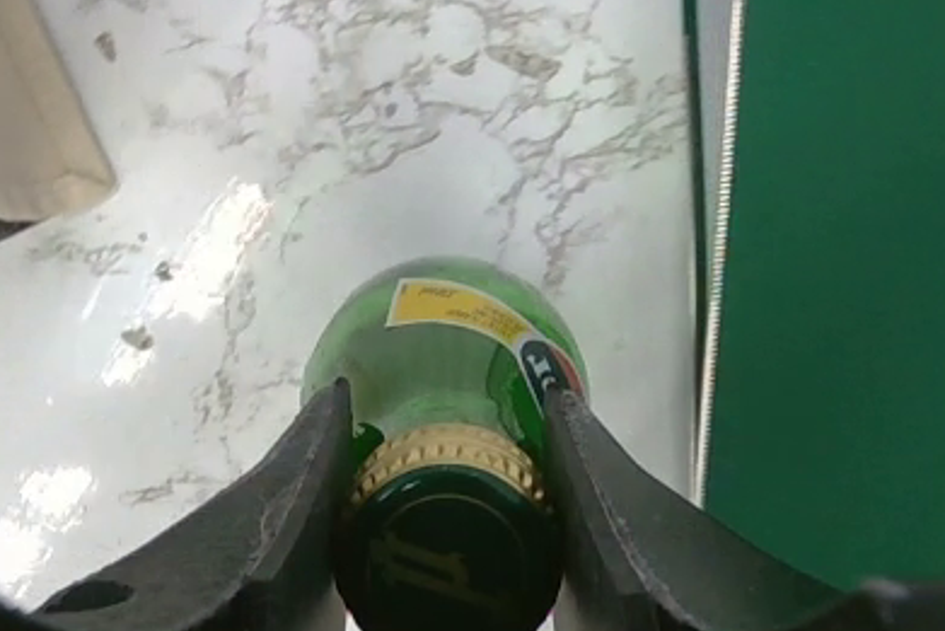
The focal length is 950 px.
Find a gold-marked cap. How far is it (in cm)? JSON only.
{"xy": [450, 533], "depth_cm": 10.0}
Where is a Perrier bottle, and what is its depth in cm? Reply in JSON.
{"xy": [450, 351], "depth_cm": 16.0}
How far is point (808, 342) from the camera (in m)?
0.30
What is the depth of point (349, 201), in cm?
33.4
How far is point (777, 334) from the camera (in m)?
0.30
